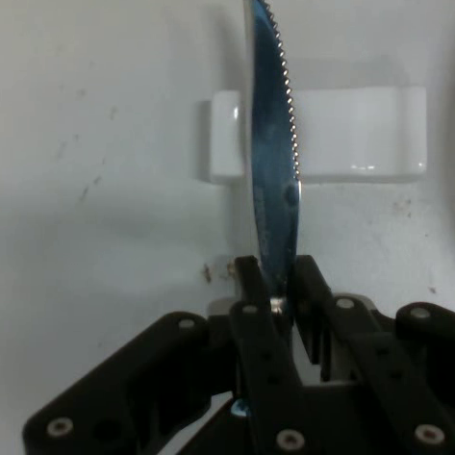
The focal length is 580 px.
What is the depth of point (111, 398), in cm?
11.4
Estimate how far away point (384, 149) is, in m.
0.196
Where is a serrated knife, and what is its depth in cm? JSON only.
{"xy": [271, 186], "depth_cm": 18.4}
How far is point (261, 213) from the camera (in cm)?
18.7
